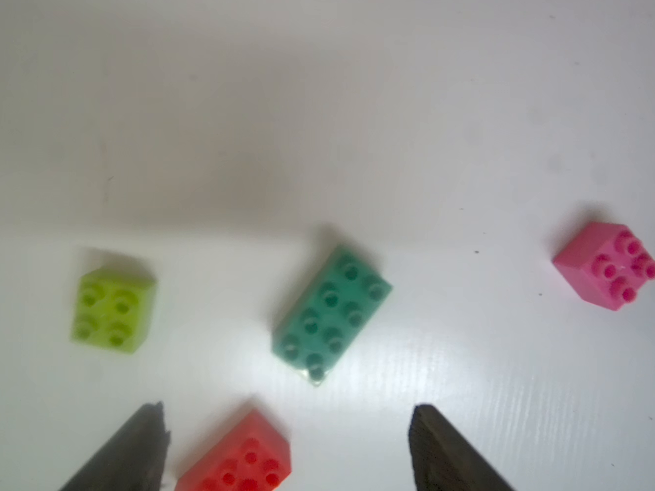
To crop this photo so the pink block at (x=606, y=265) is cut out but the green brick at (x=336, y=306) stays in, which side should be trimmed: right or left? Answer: Right.
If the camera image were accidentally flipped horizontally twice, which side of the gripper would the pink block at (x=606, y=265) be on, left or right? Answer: Right.
